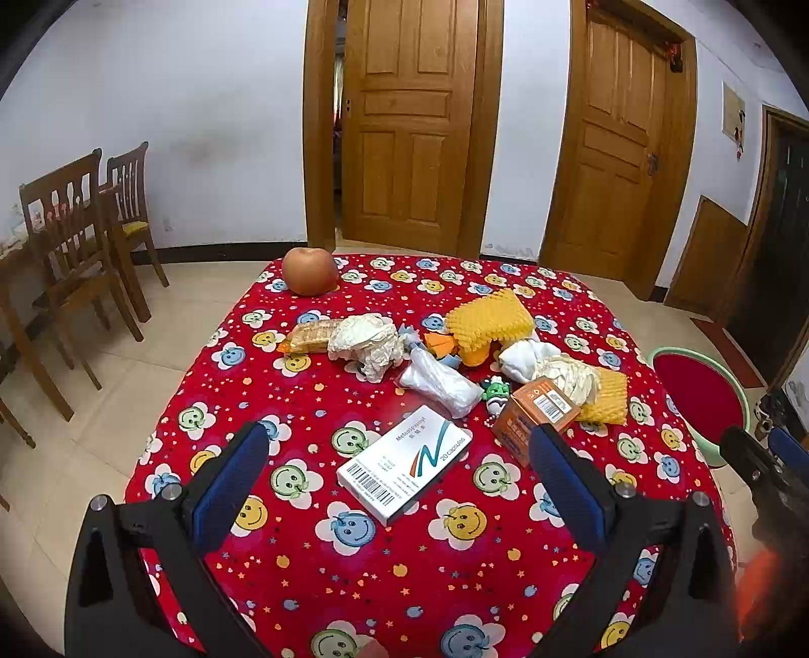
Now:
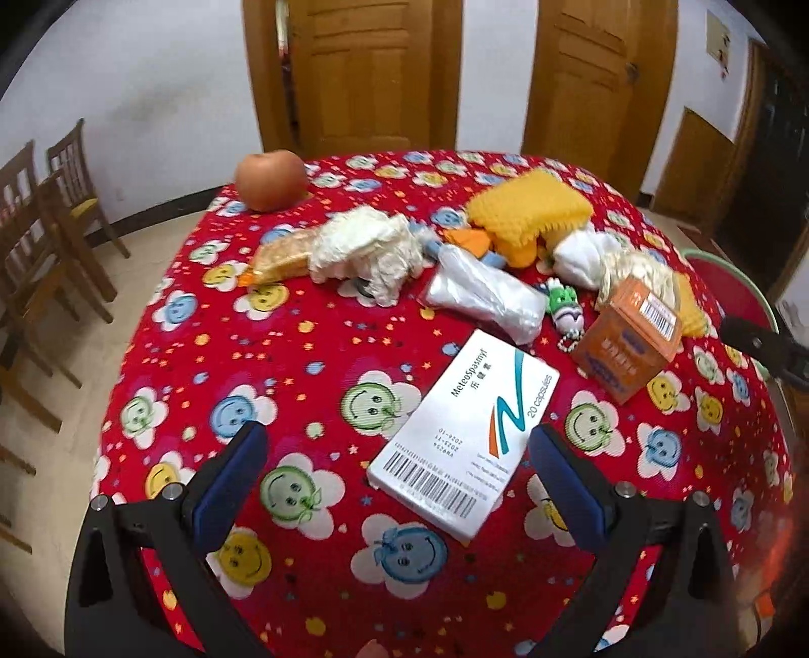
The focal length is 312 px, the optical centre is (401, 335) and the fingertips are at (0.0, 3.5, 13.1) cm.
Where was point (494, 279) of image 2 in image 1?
[443, 374]
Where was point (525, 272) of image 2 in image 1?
[476, 369]
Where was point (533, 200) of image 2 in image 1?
[489, 317]
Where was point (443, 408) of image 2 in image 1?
[388, 445]
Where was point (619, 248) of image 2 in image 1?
[554, 355]
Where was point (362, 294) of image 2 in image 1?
[359, 372]
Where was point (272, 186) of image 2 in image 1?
[310, 278]
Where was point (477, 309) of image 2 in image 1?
[429, 392]
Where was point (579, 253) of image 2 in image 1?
[518, 358]
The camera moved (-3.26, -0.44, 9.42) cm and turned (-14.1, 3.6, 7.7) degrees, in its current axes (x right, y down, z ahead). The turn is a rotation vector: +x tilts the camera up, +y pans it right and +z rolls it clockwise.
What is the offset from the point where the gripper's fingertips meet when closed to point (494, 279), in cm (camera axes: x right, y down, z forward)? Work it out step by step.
In image 1: (443, 374)
Lens distortion: small
With the camera's turn undone = (443, 374) rotated by (14.1, -3.6, -7.7) degrees = (423, 292)
Shift in x = 423 - 494 = -71 px
Pixels from centre = 423 - 401 = 22 px
Depth = (focal length * move right - pixels from centre * move ahead) / shift = (312 * (-3.26) - 22 * 9.42) / (-71) = (-1017.12 - 207.24) / (-71) = -1224.36 / (-71) = 17.2 cm
Right of the camera: about 5.4 cm
Down from the camera: about -3.2 cm
From the fingertips = (right, down, depth) - fingertips = (5.4, -3.2, 17.2) - (0.0, 3.5, 13.1) = (5.4, -6.7, 4.1) cm
Would the fingertips close on that exact spot? no
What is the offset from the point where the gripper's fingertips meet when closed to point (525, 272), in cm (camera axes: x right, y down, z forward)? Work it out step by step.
In image 1: (476, 369)
Lens distortion: too large to triangulate
Depth: about 21.0 cm
Right of the camera: about 9.0 cm
Down from the camera: about -4.5 cm
From the fingertips = (right, down, depth) - fingertips = (9.0, -4.5, 21.0) - (0.0, 3.5, 13.1) = (9.0, -8.0, 7.9) cm
Would the fingertips close on that exact spot? no
